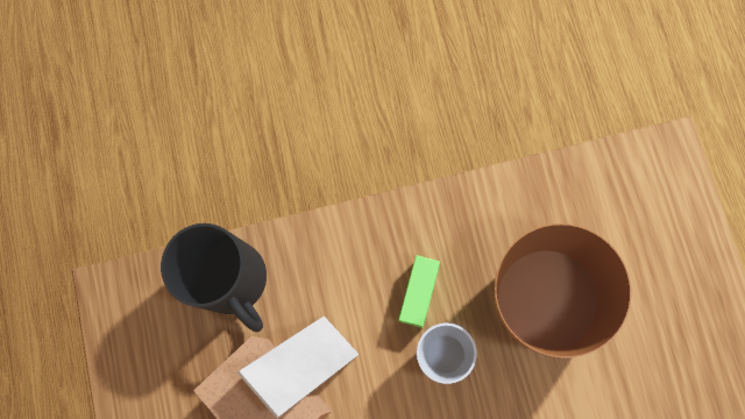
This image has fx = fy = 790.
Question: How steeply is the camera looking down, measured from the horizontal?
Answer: Roughly 78 deg.

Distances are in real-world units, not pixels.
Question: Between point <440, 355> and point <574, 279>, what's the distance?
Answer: Roughly 0.16 m.

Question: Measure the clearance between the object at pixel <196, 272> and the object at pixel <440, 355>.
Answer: Roughly 0.16 m.

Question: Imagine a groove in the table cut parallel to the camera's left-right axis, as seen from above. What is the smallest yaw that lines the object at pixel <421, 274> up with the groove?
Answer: Roughly 75 deg.

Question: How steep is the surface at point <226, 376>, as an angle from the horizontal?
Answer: Roughly 0 deg.

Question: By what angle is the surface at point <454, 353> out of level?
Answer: Roughly 0 deg.

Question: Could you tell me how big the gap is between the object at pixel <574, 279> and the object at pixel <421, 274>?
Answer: Roughly 0.06 m.

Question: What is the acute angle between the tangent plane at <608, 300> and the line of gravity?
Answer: Roughly 6 deg.

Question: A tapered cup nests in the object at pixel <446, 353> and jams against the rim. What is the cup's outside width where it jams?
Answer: Roughly 0.05 m.

